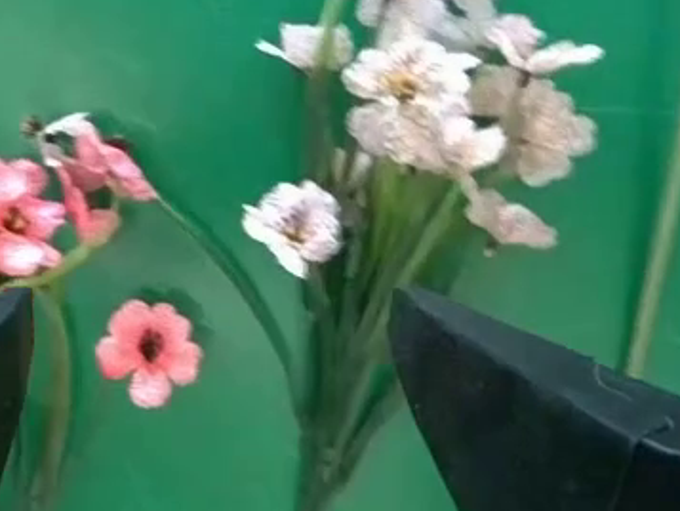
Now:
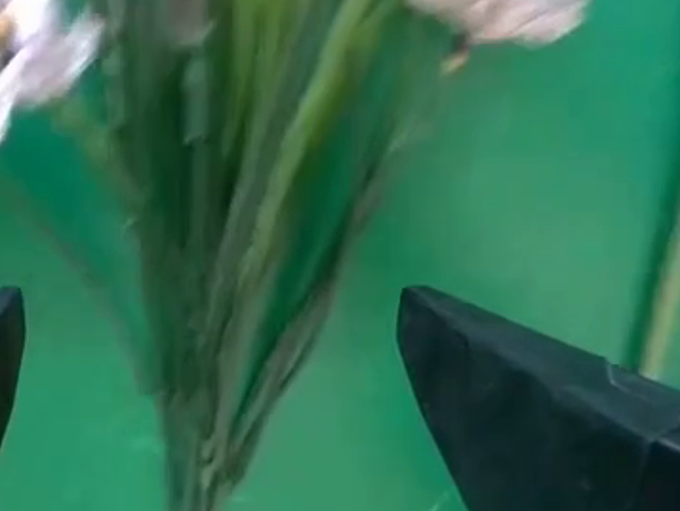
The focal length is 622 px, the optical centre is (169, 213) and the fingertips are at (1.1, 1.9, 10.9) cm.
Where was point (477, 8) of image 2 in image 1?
[501, 228]
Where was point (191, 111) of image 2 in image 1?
[348, 260]
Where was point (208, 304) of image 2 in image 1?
[346, 363]
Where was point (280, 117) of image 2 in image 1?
[394, 269]
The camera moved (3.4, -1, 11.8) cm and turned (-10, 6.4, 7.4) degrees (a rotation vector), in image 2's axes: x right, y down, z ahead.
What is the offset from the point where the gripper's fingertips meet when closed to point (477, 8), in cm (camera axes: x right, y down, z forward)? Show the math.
In image 1: (501, 228)
Lens distortion: small
Without the rotation = (501, 228) rotated by (10, -6.4, -7.4) degrees = (413, 84)
Disparity in y = 84 - 8 = 76 px
Pixels from centre = 84 - 213 = -129 px
Depth = (focal length * move down - pixels from centre * move ahead) / disparity = (622 * (-1) - (-129) * 11.8) / 76 = (-622 - (-1522.2)) / 76 = 900.2 / 76 = 11.8 cm
Right of the camera = (x - centre x) * depth / focal length = (477 - 169) * 11.8 / 622 = 5.8 cm
Down from the camera = (y - centre y) * depth / focal length = (8 - 213) * 11.8 / 622 = -3.9 cm
Offset = (right, down, depth) - fingertips = (5.8, -3.9, 11.8) - (1.1, 1.9, 10.9) = (4.7, -5.8, 0.9) cm
Would the fingertips close on that exact spot? no
